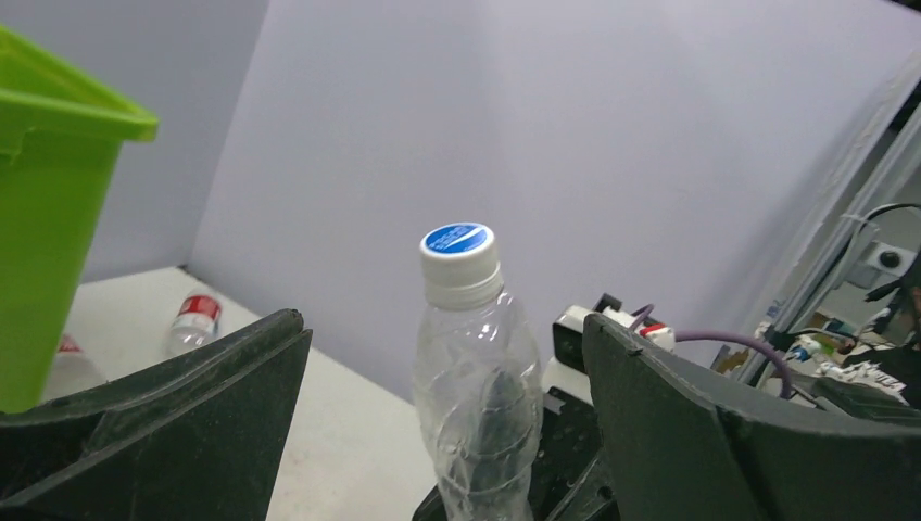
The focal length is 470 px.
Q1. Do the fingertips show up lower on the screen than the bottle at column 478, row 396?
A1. no

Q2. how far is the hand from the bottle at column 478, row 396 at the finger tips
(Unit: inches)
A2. about 2.1 inches

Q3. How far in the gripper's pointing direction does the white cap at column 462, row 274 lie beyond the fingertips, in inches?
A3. about 0.9 inches

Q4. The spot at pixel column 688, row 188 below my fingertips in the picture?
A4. no

